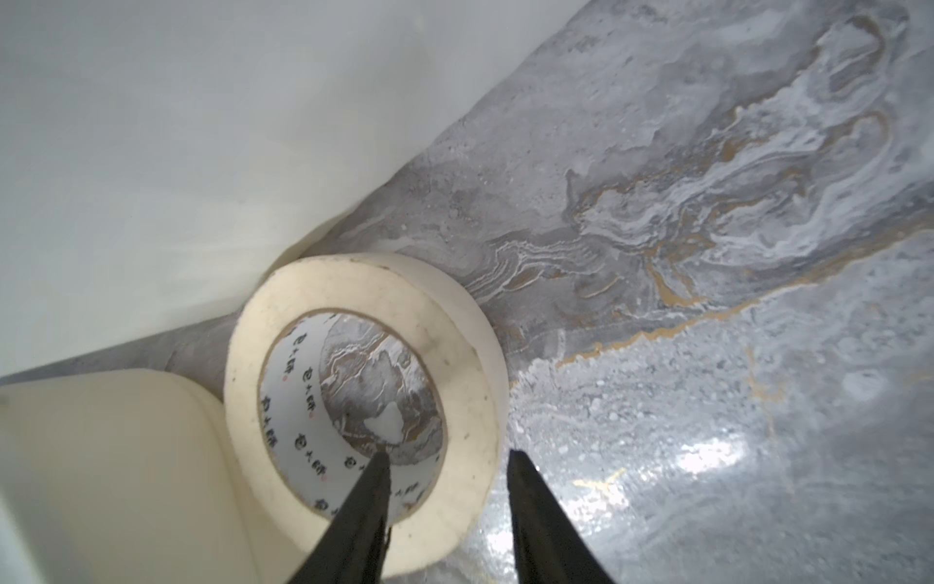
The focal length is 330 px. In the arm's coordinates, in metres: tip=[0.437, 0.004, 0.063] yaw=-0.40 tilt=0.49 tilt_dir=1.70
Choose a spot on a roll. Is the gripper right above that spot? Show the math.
Roll: pixel (368, 363)
Where the gripper would land: (464, 448)
Gap right in the picture ≈ -0.056 m
Gap up in the picture ≈ 0.013 m
Picture right, in the arm's axes = (cos(yaw), sin(yaw)) = (cos(-0.40), sin(-0.40)) = (0.921, -0.389)
Picture up, in the arm's axes = (-sin(yaw), cos(yaw)) = (0.389, 0.921)
Move = gap right · picture right + gap up · picture up = -0.056 · (0.921, -0.389) + 0.013 · (0.389, 0.921) = (-0.047, 0.034) m
New position = tip + move = (0.437, 0.004) + (-0.047, 0.034) = (0.390, 0.038) m
Distance to move = √((-0.047)² + 0.034²) = 0.058 m
Lined up (within 0.02 m)? 0.058 ≥ 0.02, so no
